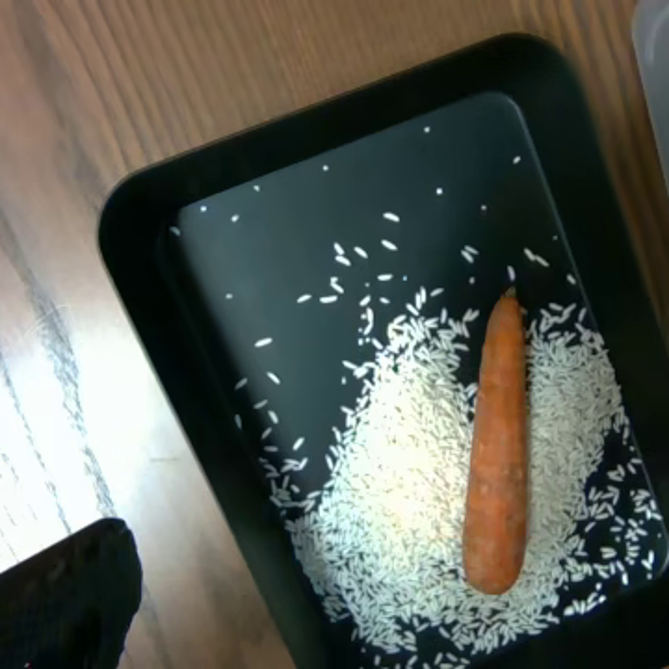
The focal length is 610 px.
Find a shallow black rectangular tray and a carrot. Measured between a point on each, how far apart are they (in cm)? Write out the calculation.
Shallow black rectangular tray: pixel (248, 196), depth ≈ 25.3 cm
Carrot: pixel (495, 504), depth ≈ 25.5 cm
Difference across the image ≈ 16.6 cm
Depth difference = 25.5 - 25.3 = 0.2 cm
Straight-line distance = √(difference across the image² + depth difference²) = √(16.6² + 0.2²) = 16.6 cm
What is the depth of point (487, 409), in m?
0.26
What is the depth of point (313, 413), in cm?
26.6
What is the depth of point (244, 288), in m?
0.26
